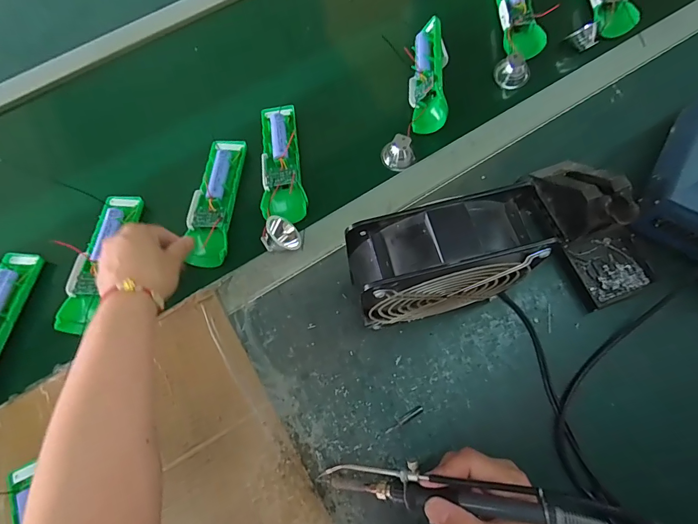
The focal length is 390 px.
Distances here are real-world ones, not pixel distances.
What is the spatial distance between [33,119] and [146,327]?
0.67 m

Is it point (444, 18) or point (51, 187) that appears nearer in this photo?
point (444, 18)

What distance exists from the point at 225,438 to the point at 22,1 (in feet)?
2.34

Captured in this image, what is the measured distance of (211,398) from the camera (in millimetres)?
376

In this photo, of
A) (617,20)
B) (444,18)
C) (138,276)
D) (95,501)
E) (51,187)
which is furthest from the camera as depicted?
(51,187)

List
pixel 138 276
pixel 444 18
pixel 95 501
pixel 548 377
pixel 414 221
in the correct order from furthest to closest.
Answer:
pixel 444 18 > pixel 548 377 > pixel 138 276 > pixel 414 221 > pixel 95 501

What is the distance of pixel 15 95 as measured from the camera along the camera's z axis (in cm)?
55.2

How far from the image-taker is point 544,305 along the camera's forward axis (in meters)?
0.40

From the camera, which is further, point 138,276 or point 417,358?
point 417,358

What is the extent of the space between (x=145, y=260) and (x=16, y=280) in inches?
7.52

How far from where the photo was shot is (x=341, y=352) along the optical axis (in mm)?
393

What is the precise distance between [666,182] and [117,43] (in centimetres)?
72.0

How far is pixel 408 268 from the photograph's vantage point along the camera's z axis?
27.9cm

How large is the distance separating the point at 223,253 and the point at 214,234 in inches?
1.03

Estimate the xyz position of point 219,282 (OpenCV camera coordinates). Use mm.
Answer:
(-141, 23, 421)

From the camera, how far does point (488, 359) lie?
38.4cm

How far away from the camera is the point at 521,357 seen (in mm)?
382

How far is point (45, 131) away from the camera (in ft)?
2.41

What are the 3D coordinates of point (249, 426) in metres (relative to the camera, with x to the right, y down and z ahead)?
(-0.094, 0.155, 0.367)

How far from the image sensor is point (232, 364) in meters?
0.39

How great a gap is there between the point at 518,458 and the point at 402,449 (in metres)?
0.10

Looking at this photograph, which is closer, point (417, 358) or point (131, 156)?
point (417, 358)

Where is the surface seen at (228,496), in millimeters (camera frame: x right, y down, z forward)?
(-107, 208, 345)
